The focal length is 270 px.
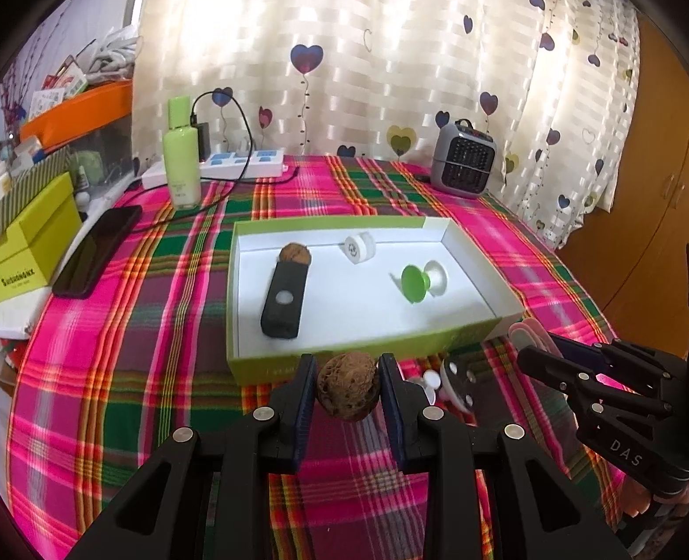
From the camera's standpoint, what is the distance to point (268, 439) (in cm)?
6.7

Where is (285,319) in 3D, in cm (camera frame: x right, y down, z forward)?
(-4.0, 2.6, 17.7)

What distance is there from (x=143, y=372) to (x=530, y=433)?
0.298 meters

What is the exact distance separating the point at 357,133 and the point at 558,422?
1.918 feet

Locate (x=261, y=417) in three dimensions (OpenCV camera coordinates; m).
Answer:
(-0.025, 0.041, 0.072)

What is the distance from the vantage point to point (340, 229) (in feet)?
0.877

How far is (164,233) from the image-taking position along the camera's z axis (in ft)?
0.870

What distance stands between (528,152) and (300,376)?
0.810m

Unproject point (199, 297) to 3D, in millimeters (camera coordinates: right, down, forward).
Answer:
(-124, 14, 207)

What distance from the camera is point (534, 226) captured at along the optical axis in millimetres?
792

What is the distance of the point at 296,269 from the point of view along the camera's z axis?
21.3 centimetres

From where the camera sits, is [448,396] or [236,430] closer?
[236,430]

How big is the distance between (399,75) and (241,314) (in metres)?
0.560

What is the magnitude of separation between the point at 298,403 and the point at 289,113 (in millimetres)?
537

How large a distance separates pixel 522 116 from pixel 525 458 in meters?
0.780

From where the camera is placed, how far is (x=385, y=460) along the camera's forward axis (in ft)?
0.445

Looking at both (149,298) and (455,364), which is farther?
(149,298)

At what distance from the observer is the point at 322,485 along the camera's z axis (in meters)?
0.120

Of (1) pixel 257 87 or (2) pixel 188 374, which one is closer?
(2) pixel 188 374

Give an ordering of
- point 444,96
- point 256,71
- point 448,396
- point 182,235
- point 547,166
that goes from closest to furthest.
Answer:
point 448,396 → point 182,235 → point 256,71 → point 444,96 → point 547,166

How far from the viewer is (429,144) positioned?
0.550 meters

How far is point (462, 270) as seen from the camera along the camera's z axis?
0.281m

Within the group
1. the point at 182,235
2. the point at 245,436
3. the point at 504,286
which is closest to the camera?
the point at 245,436
